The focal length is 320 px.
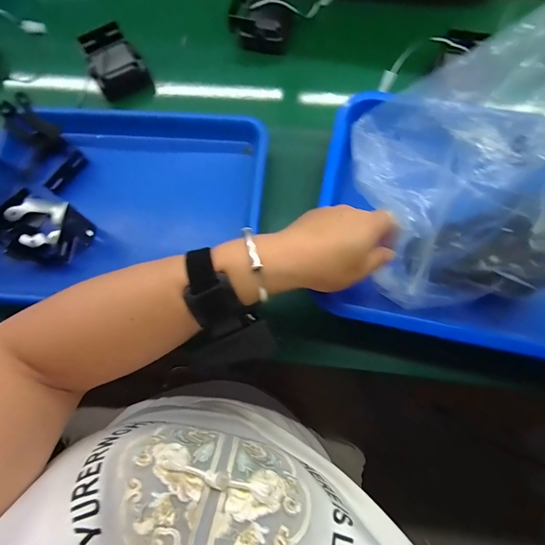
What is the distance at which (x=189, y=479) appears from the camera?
0.724 ft

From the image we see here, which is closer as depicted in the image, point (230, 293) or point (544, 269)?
point (230, 293)

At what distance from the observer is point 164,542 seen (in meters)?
0.188

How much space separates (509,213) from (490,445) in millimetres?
672

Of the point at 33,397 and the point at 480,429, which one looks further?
the point at 480,429

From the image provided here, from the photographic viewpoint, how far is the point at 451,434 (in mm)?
796

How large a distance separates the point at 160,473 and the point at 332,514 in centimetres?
11.8

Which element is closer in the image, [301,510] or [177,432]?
[301,510]

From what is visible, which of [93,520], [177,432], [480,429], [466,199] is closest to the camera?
[93,520]

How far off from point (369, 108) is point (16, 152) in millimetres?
433

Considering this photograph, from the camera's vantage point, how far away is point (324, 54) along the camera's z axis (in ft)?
1.940

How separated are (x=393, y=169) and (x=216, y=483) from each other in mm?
329

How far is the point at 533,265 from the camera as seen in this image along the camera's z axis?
0.984ft

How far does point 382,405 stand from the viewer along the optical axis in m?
0.895

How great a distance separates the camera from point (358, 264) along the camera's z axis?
0.253 m

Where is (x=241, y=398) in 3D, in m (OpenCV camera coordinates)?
(-0.043, 0.175, 0.448)

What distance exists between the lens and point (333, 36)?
1.879 ft

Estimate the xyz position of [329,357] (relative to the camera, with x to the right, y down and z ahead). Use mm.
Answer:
(63, 94, 357)

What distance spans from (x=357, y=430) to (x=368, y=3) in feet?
3.110

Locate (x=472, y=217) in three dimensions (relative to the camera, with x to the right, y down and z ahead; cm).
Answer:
(20.9, -5.8, 34.0)

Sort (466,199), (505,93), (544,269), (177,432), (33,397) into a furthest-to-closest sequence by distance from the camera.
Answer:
1. (505,93)
2. (466,199)
3. (544,269)
4. (177,432)
5. (33,397)

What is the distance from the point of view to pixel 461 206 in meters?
0.348

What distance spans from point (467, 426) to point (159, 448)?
2.688ft
